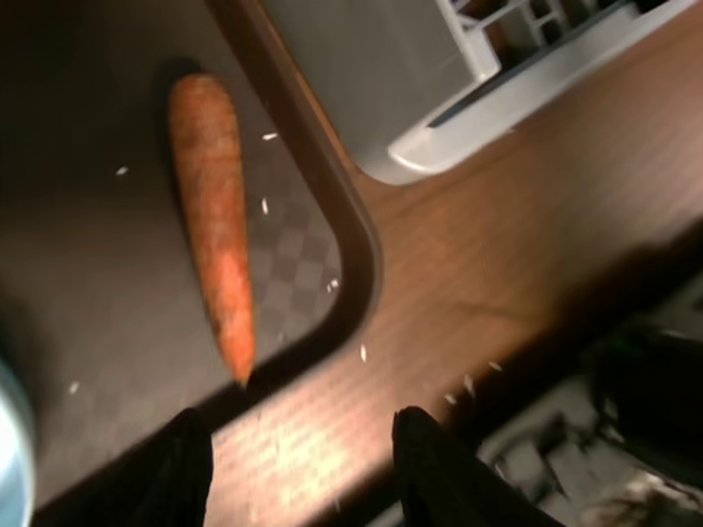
Nudging the carrot so it sits further from the image's vertical centre line means moving it which way, left or right?
left
Compared with the spot now at the image centre, does the carrot slip out of the picture earlier or later when the camera turns right?
earlier
